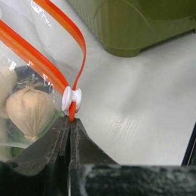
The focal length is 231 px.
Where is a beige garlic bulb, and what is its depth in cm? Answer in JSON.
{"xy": [29, 110], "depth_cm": 18.1}
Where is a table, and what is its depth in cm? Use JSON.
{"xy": [147, 120], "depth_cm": 35.3}
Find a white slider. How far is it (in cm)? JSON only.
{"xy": [71, 99], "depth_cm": 14.3}
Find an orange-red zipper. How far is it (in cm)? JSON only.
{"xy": [25, 51], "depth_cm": 16.3}
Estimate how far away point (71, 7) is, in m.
0.557
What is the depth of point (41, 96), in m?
0.182
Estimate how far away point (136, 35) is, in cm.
38.6
